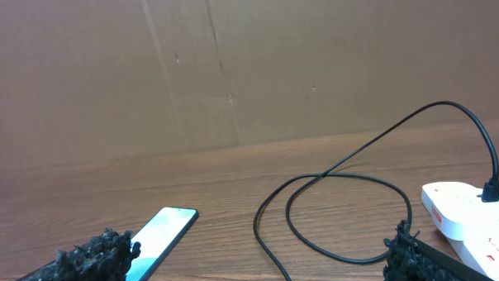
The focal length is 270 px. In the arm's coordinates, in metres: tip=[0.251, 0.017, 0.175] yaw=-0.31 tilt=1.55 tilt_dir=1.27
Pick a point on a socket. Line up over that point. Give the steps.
Socket: pixel (478, 216)
Where the gripper would land: below the image
Offset right in the image ≈ 0.192 m
Offset up in the image ≈ 0.139 m
Image right, in the arm's axes = (cos(yaw), sin(yaw)) = (cos(-0.31), sin(-0.31)) = (0.952, -0.305)
Image up, in the arm's axes = (-sin(yaw), cos(yaw)) = (0.305, 0.952)
Move = offset right × image right + offset up × image up = 0.192 × (0.952, -0.305) + 0.139 × (0.305, 0.952) = (0.225, 0.074) m
Goal = tip + move = (0.251, 0.017) + (0.225, 0.074) = (0.476, 0.091) m
Length of the move = √(0.225² + 0.074²) = 0.237 m
Lined up before the move (within 0.02 m)? 0.237 ≥ 0.02, so no
